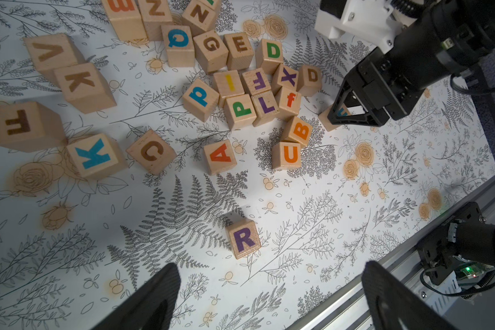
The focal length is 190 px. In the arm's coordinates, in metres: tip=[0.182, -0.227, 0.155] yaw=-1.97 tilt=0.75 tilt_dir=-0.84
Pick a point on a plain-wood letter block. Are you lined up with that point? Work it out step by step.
Plain-wood letter block: at (85, 87)
Where the gripper would land, going straight down: (229, 234)
Error right in the image ~ -0.136 m
Error up in the image ~ 0.128 m
Image right, in the arm's axes = (cos(yaw), sin(yaw)) = (cos(-1.97), sin(-1.97)) = (-0.389, -0.921)
Image up, in the arm's axes = (-sin(yaw), cos(yaw)) = (0.921, -0.389)
Move = error right * image right + error up * image up = -0.136 * (-0.389, -0.921) + 0.128 * (0.921, -0.389) = (0.171, 0.075) m
New position = tip + move = (0.182, -0.227) + (0.171, 0.075) = (0.353, -0.152) m
Length of the move = sqrt(0.171**2 + 0.075**2) = 0.187 m
Lined up (within 0.02 m)? 0.187 >= 0.02, so no
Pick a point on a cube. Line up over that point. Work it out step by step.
Cube: at (151, 151)
Where the gripper would land, going straight down: (229, 234)
Error right in the image ~ -0.078 m
Error up in the image ~ 0.078 m
Image right, in the arm's axes = (cos(yaw), sin(yaw)) = (cos(-1.97), sin(-1.97)) = (-0.389, -0.921)
Image up, in the arm's axes = (-sin(yaw), cos(yaw)) = (0.921, -0.389)
Move = error right * image right + error up * image up = -0.078 * (-0.389, -0.921) + 0.078 * (0.921, -0.389) = (0.102, 0.041) m
New position = tip + move = (0.182, -0.227) + (0.102, 0.041) = (0.284, -0.186) m
Length of the move = sqrt(0.102**2 + 0.041**2) = 0.110 m
Lined up to begin with (within 0.02 m)? 0.110 >= 0.02, so no
